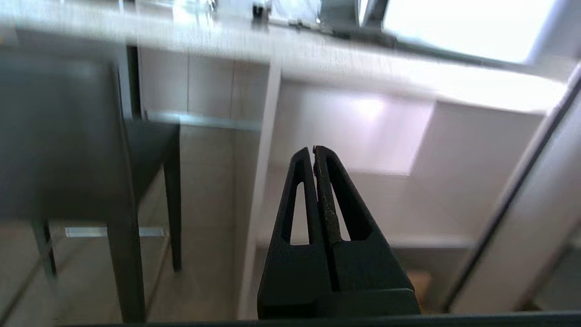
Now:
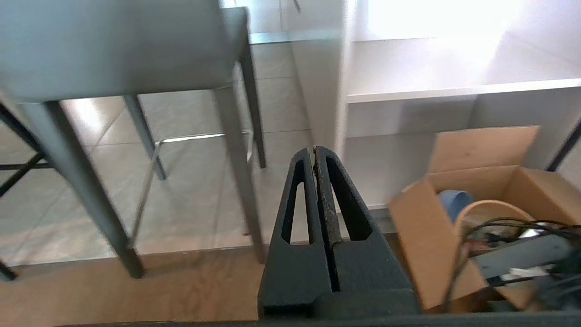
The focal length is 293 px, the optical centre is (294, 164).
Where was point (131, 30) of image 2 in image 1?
[19, 168]
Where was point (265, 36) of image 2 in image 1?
[211, 120]
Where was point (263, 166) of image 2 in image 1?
[177, 269]
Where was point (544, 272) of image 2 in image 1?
out of view
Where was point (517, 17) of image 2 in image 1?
[418, 166]
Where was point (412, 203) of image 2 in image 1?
out of view
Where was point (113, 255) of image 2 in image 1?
out of view
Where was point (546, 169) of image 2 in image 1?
[442, 309]
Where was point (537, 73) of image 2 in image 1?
[428, 228]
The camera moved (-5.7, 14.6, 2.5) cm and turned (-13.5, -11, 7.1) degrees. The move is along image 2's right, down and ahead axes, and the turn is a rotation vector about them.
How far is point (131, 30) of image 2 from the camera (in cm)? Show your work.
Same point in image 1: (19, 168)
Lens distortion: too large to triangulate
Estimated depth ≈ 42.5 cm
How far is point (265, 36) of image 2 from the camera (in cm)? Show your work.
Same point in image 1: (211, 120)
Lens distortion: small
Without the rotation = (211, 120) rotated by (13.5, 11, -7.1) degrees = (257, 56)
Parallax in y = 56 − 36 = 20 px
Pixels from centre = 56 − 164 = -108 px
Depth = (focal length × move down − pixels from centre × move ahead) / parallax = (293 × 14.6 − (-108) × 2.5) / 20 = (4277.8 − (-270)) / 20 = 4547.8 / 20 = 227.4 cm
